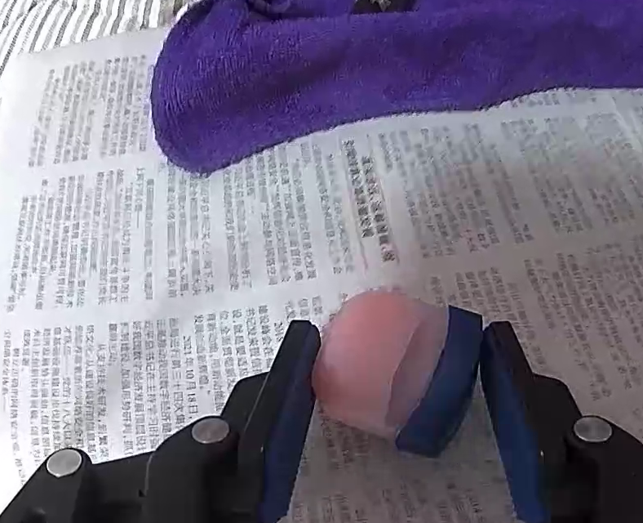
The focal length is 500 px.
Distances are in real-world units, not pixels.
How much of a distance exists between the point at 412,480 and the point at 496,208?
93mm

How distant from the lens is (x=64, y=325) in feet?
0.479

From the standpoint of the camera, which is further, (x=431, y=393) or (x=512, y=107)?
(x=512, y=107)

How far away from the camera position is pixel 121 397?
0.448 feet

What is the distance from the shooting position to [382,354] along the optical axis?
0.355 ft

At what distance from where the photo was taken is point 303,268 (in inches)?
6.08

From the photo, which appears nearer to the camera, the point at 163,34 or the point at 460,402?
the point at 460,402

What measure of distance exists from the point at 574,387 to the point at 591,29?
5.11 inches

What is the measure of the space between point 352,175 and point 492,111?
6.3 centimetres

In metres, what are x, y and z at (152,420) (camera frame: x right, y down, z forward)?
(-0.049, 0.046, 0.134)

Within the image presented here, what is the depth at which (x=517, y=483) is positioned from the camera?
0.253 feet

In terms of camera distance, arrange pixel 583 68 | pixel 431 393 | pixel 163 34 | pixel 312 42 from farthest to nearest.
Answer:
pixel 163 34, pixel 583 68, pixel 312 42, pixel 431 393

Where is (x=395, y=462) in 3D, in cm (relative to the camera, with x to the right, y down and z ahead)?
(1.8, 5.4, 12.5)

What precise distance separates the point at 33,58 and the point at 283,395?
0.204m

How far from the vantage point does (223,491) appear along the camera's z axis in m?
0.075

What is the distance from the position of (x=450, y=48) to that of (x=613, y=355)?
115mm

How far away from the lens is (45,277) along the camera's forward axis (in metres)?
0.153

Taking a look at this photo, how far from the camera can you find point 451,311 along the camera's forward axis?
0.378ft

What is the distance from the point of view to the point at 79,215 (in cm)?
16.3

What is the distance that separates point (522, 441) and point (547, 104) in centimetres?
15.0

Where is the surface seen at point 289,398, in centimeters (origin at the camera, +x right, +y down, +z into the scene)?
(-0.7, 2.6, 9.5)

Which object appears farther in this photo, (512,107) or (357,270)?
(512,107)

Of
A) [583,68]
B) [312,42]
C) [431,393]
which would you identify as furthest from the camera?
[583,68]
